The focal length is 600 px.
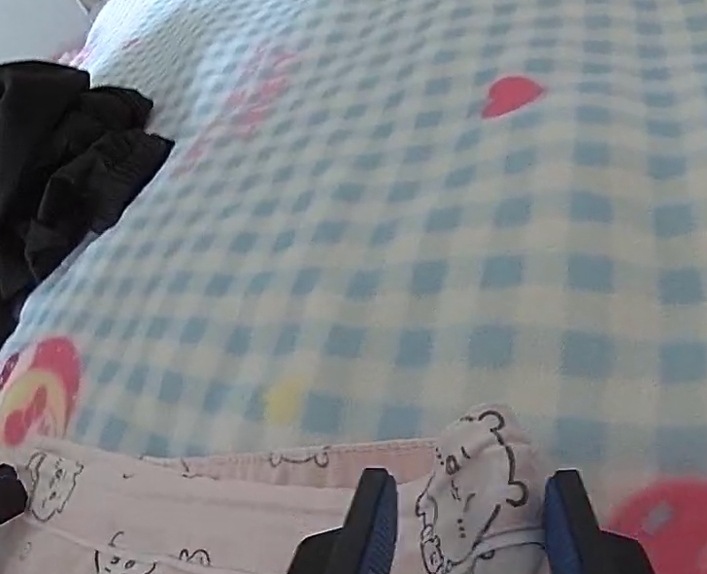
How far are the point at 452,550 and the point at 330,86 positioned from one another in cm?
33.5

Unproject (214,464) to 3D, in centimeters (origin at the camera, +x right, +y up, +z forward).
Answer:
(-5.3, -6.3, 20.9)

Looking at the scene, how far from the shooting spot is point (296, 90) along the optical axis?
0.423 meters

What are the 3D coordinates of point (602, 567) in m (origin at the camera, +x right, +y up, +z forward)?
(0.036, -0.042, 0.076)

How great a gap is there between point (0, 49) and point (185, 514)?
2.574m

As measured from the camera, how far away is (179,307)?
0.972 feet

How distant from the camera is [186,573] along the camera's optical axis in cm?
17.5

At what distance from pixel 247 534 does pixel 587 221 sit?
0.515 ft

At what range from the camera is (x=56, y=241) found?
42.3 centimetres

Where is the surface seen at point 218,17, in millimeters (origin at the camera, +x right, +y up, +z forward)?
(-175, 324, 663)

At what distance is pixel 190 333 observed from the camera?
0.901 feet

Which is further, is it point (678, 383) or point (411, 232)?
point (411, 232)

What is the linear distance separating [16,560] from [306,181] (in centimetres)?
24.1

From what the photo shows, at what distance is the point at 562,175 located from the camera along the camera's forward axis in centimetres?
22.0

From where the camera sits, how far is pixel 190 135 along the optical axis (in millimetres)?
477

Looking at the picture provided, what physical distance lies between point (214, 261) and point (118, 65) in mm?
658

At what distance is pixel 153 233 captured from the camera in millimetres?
377

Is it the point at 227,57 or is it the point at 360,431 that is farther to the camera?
the point at 227,57

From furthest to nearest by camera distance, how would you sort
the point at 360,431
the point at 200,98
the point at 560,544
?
the point at 200,98 > the point at 360,431 > the point at 560,544

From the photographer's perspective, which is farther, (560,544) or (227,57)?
(227,57)

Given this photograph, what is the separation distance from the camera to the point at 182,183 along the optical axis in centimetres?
41.3

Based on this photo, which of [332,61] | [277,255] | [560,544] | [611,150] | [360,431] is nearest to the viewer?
[560,544]

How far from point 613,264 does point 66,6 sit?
2.799m
